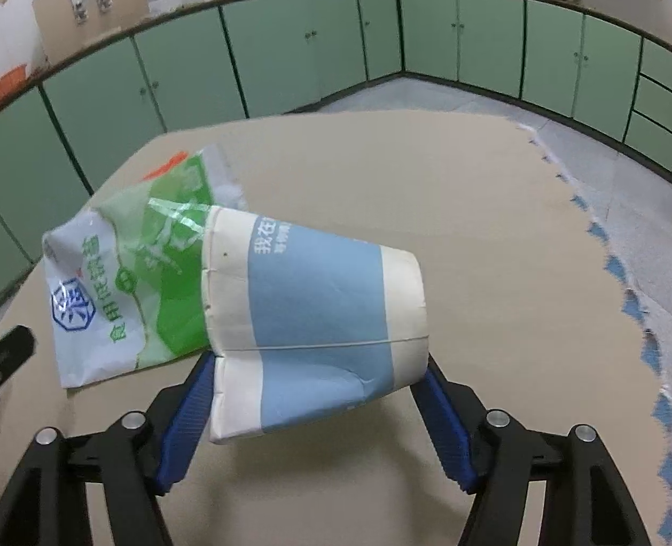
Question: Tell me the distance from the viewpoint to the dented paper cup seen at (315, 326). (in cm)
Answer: 10.0 centimeters.

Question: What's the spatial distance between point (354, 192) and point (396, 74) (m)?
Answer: 2.368 meters.

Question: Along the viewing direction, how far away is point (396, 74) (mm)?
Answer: 2107 millimeters.

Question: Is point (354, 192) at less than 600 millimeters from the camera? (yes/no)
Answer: Yes.

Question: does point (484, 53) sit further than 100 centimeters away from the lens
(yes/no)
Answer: Yes.

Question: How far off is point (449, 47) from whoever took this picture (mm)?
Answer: 1717 millimeters.

